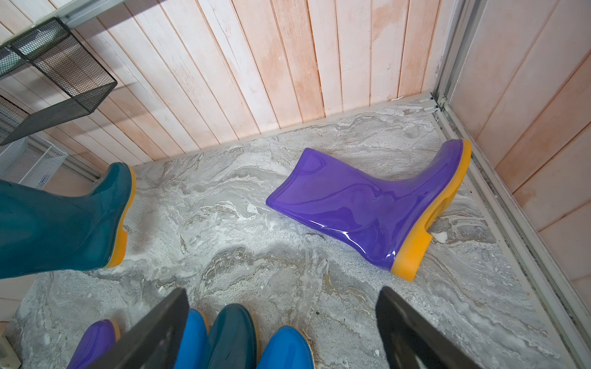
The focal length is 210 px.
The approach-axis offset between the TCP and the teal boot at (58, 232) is 7 in.
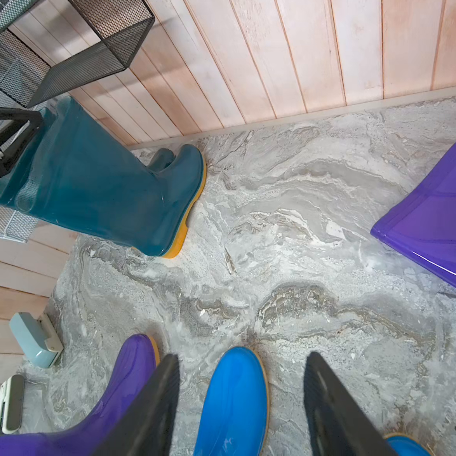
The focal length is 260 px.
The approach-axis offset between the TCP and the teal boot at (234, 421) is 5 in.
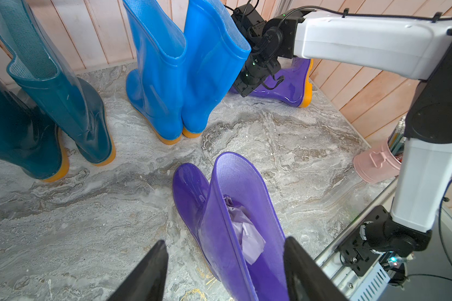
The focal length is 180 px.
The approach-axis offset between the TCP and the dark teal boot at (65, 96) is 6 in.
